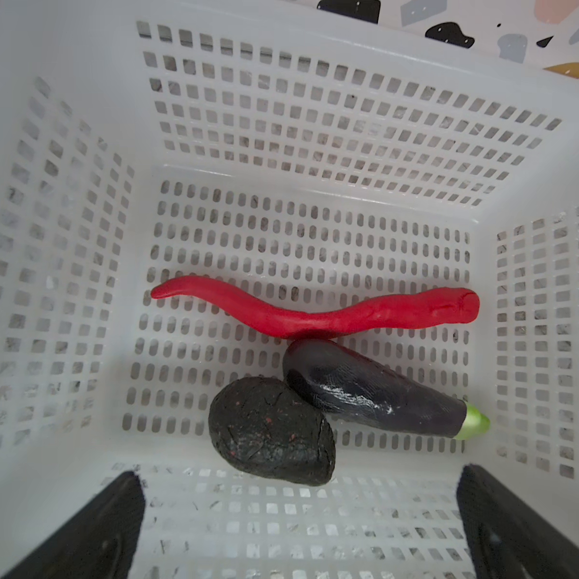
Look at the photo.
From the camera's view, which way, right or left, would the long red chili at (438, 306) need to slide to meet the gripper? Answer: left
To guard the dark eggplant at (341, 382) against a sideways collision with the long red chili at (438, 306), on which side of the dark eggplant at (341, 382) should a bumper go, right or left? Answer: right
